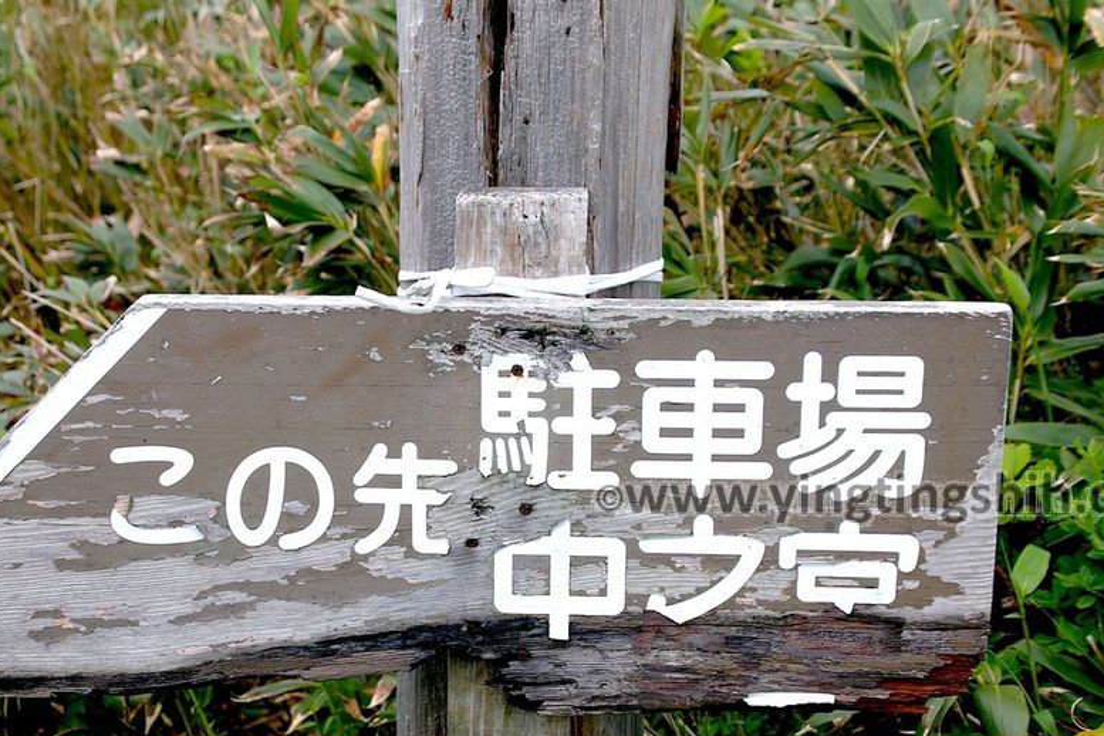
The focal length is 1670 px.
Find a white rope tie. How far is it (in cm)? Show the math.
Location: (496, 286)
Edge pixels: (354, 294), (659, 274)
Size in pixels = √((659 - 354)² + (294 - 274)²) = 306 px
Real size ≈ 16.0 cm
Depth = focal length × real size / size in pixels = 1670 × 16.0 / 306 = 87.3 cm
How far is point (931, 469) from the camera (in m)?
0.866
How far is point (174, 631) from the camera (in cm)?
88.1
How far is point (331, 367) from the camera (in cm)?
86.6
